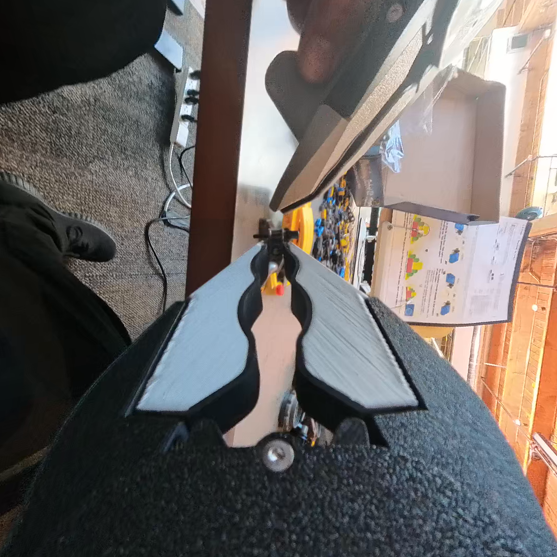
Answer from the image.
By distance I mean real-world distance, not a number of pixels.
Between point x=311, y=298 and point x=3, y=145, the distance is 31.6 inches.
From the viewpoint of this photo, point x=305, y=182 is 6.0 inches away.
The distance from the camera to point x=3, y=145 is 23.0 inches.
The estimated distance from point x=433, y=123 to point x=324, y=302 is 28.4 inches.
Point x=324, y=302 is at a depth of 3.8 inches.
Point x=305, y=182 and point x=55, y=15 are 9.9 inches apart.
